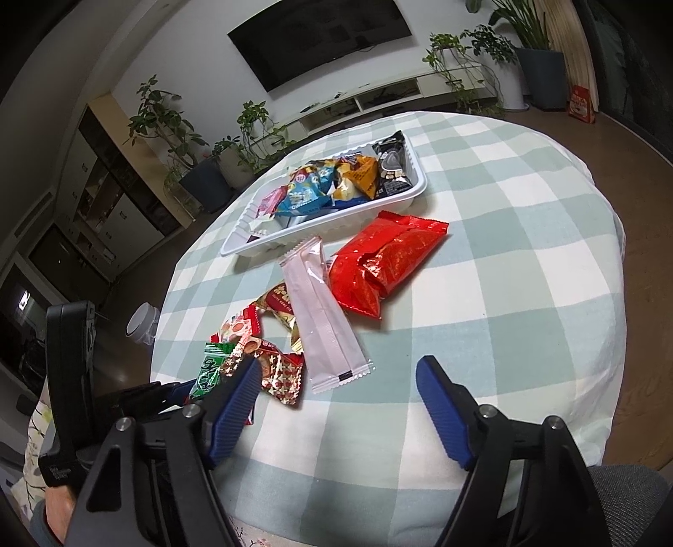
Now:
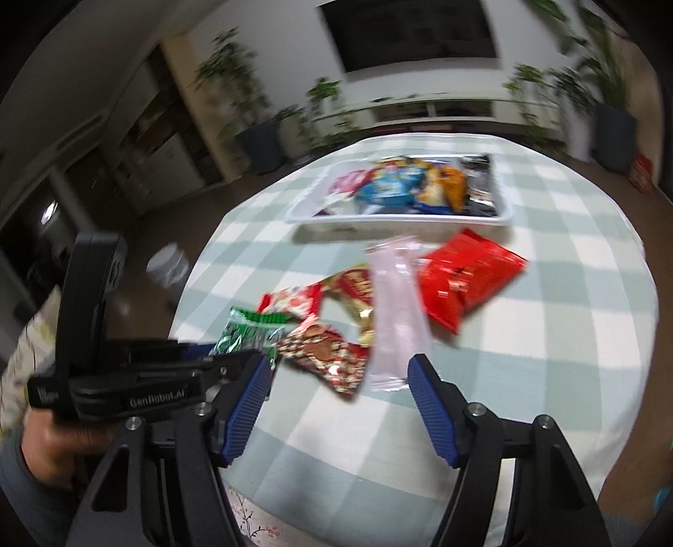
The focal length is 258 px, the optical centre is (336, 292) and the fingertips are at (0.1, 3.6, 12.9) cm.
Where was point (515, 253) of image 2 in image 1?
[435, 220]
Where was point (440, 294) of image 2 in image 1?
[353, 285]
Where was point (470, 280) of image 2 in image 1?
[384, 261]
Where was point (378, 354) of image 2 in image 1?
[308, 358]
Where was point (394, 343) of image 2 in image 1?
[320, 344]
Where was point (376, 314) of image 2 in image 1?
[297, 321]
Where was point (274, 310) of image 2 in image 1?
[224, 341]
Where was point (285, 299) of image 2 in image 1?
[229, 328]
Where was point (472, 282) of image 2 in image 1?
[388, 263]
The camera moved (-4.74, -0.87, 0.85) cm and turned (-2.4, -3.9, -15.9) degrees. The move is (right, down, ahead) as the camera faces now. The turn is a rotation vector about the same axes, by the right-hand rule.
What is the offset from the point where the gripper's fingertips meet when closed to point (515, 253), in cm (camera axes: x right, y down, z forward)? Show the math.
In image 1: (435, 220)
Lens distortion: too large to triangulate
Estimated depth ≈ 19.2 cm
Right of the camera ≈ 16.2 cm
Down from the camera ≈ -3.5 cm
From the fingertips = (right, down, depth) − fingertips = (16.2, -3.5, 19.2) − (0.1, 3.6, 12.9) = (16.1, -7.1, 6.3) cm
Between the fingers? no
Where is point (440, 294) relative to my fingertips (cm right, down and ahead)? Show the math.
In image 1: (353, 285)
Lens distortion: too large to triangulate
Estimated depth ≈ 16.9 cm
Right of the camera ≈ 7.2 cm
Down from the camera ≈ 0.1 cm
From the fingertips = (right, down, depth) − fingertips = (7.2, 0.1, 16.9) − (0.1, 3.6, 12.9) = (7.1, -3.5, 4.0) cm
Between the fingers? no
